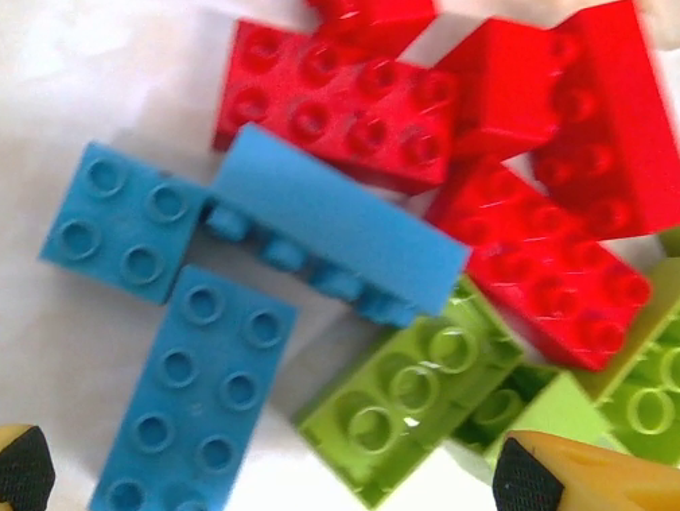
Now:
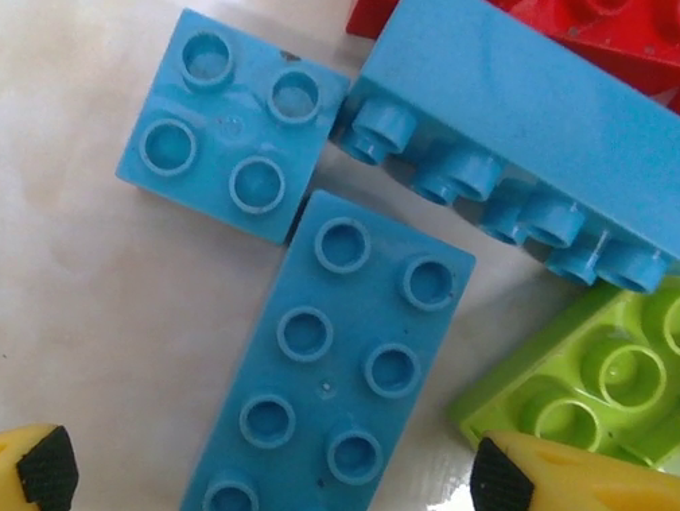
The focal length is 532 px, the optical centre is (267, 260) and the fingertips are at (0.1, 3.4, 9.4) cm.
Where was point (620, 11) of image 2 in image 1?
[382, 147]
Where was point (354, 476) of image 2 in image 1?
[218, 469]
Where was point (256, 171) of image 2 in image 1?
[141, 255]
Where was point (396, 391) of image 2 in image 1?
[244, 406]
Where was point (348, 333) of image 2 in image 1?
[209, 366]
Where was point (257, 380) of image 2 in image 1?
[146, 404]
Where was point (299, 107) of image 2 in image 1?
[170, 210]
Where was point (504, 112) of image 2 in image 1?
[303, 216]
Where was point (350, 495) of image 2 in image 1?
[215, 483]
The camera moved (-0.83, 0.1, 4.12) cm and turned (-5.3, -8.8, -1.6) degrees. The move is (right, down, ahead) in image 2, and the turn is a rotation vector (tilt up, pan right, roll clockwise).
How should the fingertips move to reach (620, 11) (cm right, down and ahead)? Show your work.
Match in image 1: (382, 147)
Lens distortion: small
Corrected for the turn = (382, 147) rotated by (5.3, 8.8, 1.6) degrees = (479, 92)
Parallax in x = 479 − 620 = -141 px
Pixels from centre = 479 − 267 = 212 px
Depth = (focal length × move right − pixels from centre × move ahead) ÷ parallax = (532 × (-0.83) − 212 × 4.12) ÷ (-141) = (-441.56 − 873.44) ÷ (-141) = -1315 ÷ (-141) = 9.3 cm
Right of the camera = (x − centre x) × depth ÷ focal length = (620 − 267) × 9.3 ÷ 532 = 6.2 cm
Down from the camera = (y − centre y) × depth ÷ focal length = (11 − 260) × 9.3 ÷ 532 = -4.4 cm
Offset = (right, down, depth) − fingertips = (6.2, -4.4, 9.3) − (0.1, 3.4, 9.4) = (6.1, -7.8, -0.1) cm
Between the fingers? no
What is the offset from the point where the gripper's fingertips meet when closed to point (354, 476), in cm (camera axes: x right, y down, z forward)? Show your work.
Match in image 1: (218, 469)
Lens distortion: small
Corrected for the turn = (218, 469) rotated by (5.3, 8.8, 1.6) degrees = (295, 413)
Parallax in y = 413 − 476 = -63 px
Pixels from centre = 413 − 260 = 153 px
Depth = (focal length × move down − pixels from centre × move ahead) ÷ parallax = (532 × 0.1 − 153 × 4.12) ÷ (-63) = (53.2 − 630.36) ÷ (-63) = -577.16 ÷ (-63) = 9.2 cm
Right of the camera = (x − centre x) × depth ÷ focal length = (354 − 267) × 9.2 ÷ 532 = 1.5 cm
Down from the camera = (y − centre y) × depth ÷ focal length = (476 − 260) × 9.2 ÷ 532 = 3.7 cm
Offset = (right, down, depth) − fingertips = (1.5, 3.7, 9.2) − (0.1, 3.4, 9.4) = (1.4, 0.3, -0.2) cm
Between the fingers? yes
